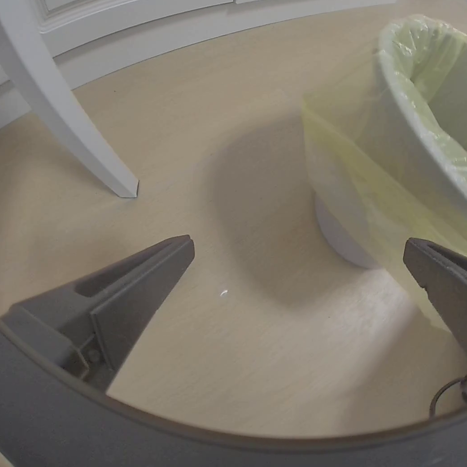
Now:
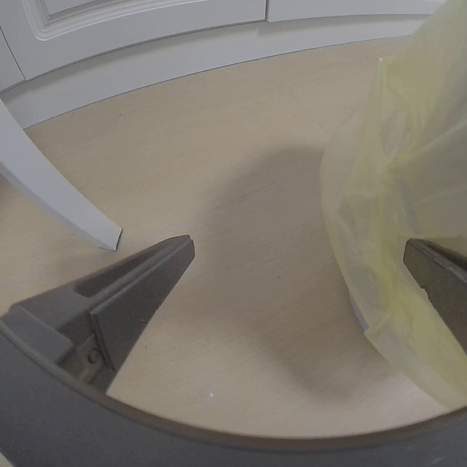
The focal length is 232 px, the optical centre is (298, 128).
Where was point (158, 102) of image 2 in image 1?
[145, 78]
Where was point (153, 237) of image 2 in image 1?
[164, 183]
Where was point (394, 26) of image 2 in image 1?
[346, 1]
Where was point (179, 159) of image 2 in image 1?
[173, 123]
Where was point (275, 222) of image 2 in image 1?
[253, 163]
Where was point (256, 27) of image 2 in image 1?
[225, 8]
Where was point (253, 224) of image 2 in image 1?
[238, 166]
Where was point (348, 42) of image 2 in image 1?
[304, 16]
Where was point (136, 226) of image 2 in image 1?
[148, 178]
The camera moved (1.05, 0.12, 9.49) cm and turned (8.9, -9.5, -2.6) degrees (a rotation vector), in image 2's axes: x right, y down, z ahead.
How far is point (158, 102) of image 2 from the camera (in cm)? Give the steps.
In image 1: (145, 78)
Lens distortion: too large to triangulate
Estimated depth ≈ 33.7 cm
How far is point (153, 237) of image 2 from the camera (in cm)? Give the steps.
In image 1: (164, 183)
Lens distortion: too large to triangulate
Estimated depth ≈ 20.3 cm
